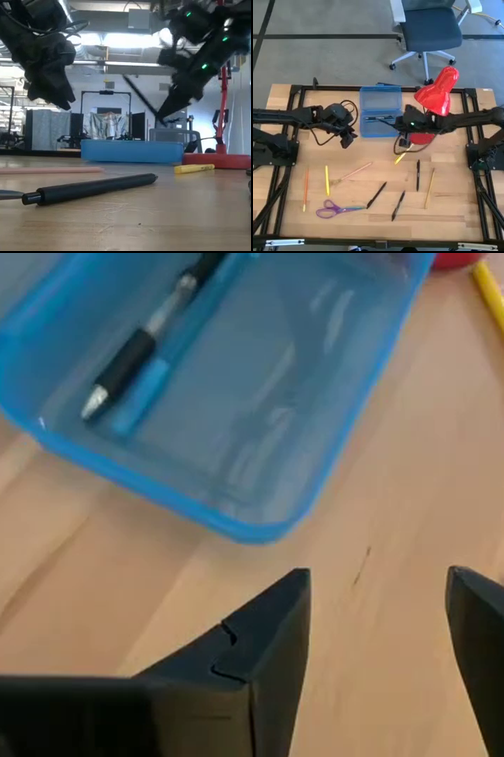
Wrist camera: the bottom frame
Between the dark pen at (144, 342) and the spot at (438, 531), the distance is 0.18 m.
Subtracting the depth of the spot at (439, 678) from that of the spot at (438, 436) gives 0.04 m.
From the viewpoint of this photo, the spot at (29, 319) is 0.20 m away.
The Euclidean distance from the spot at (439, 678) to the spot at (267, 403) measures 0.16 m.
Measured from the camera, the dark pen at (144, 342) is 0.23 m away.
